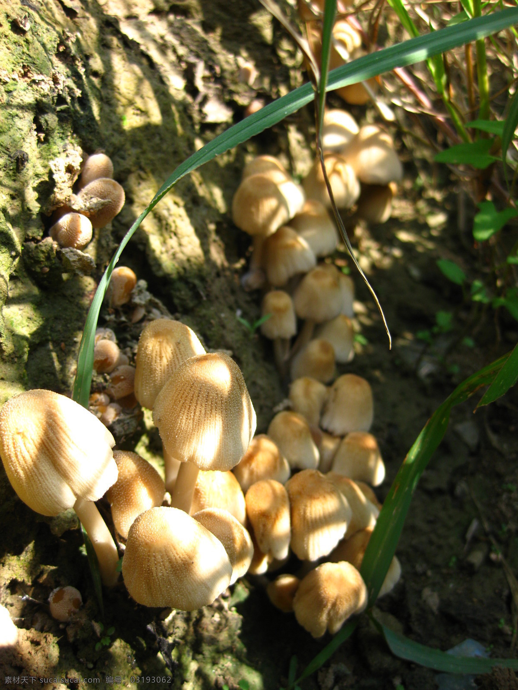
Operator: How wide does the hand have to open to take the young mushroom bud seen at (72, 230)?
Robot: About 0.5 inches.
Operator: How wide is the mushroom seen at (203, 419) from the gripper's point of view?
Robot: About 1.0 inches.
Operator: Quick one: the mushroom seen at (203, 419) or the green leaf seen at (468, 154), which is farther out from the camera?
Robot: The green leaf.
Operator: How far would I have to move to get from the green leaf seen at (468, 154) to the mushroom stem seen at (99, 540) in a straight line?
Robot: About 6.7 inches.
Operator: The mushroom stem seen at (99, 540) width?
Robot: About 0.2 inches.
